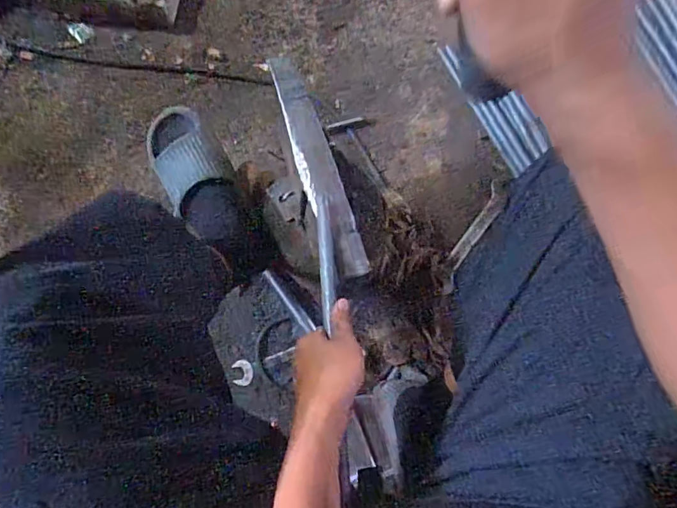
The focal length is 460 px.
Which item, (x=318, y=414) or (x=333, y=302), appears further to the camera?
(x=333, y=302)

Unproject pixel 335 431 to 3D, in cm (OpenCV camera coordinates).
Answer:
(-0.2, 14.6, 37.8)

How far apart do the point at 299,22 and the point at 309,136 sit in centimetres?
54.7

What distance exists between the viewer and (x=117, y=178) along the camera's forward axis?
901mm

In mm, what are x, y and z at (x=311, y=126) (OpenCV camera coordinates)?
(-34, -158, 573)

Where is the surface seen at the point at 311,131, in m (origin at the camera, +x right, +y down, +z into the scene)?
(-0.034, -0.151, 0.571)

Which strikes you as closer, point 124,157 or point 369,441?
point 369,441

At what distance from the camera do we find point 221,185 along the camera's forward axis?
0.696m

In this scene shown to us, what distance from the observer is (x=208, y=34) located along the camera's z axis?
971 mm

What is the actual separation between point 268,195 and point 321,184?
18.5cm

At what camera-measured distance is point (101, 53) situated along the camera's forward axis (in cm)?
95.8

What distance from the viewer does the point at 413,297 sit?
854mm

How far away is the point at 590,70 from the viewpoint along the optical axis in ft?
3.526

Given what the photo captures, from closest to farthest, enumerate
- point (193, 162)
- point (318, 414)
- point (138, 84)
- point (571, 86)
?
point (318, 414) < point (193, 162) < point (138, 84) < point (571, 86)

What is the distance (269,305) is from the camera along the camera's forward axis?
86.6cm

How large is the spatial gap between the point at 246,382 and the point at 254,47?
0.695m

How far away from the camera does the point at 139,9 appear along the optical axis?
36.62 inches

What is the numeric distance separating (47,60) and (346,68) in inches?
24.98

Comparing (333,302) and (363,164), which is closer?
(333,302)

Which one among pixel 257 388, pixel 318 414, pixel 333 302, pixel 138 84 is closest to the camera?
pixel 318 414

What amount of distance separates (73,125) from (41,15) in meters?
0.245

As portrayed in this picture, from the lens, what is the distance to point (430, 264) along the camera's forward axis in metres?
0.871

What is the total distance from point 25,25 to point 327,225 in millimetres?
890
